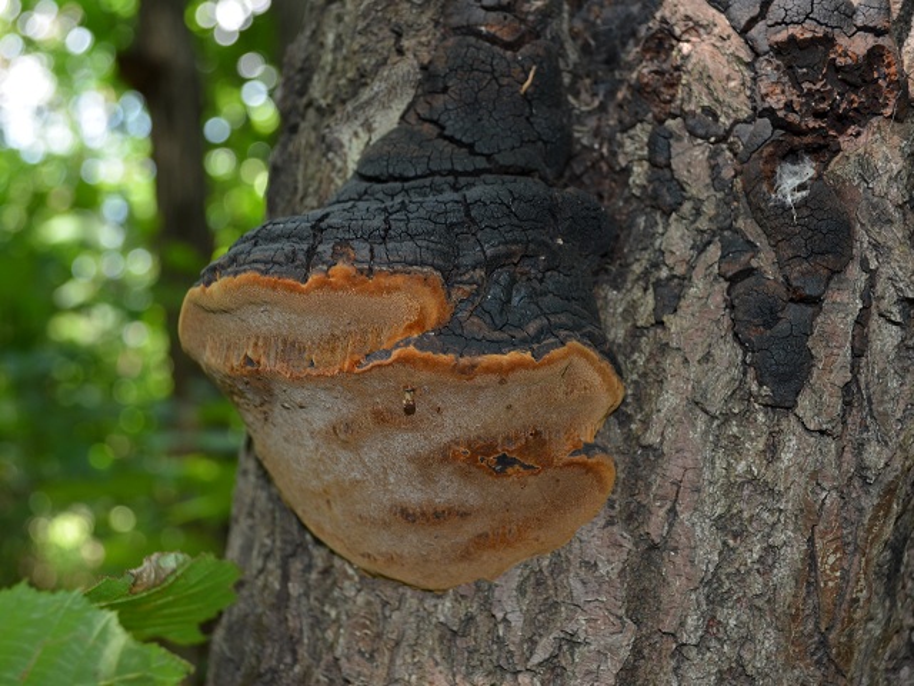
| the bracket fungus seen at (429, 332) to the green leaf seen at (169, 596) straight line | 15.0 cm |
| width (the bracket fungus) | 15.1 cm |
